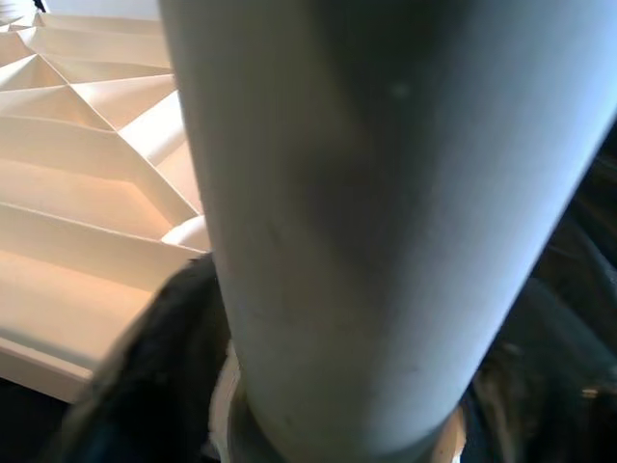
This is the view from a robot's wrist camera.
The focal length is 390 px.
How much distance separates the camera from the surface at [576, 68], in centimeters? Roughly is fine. 4
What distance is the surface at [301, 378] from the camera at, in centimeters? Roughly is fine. 6
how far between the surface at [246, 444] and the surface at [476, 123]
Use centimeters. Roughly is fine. 6
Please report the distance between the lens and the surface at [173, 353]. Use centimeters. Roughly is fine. 6
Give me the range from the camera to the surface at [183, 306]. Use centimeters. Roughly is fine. 7
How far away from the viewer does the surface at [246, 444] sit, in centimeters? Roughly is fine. 7
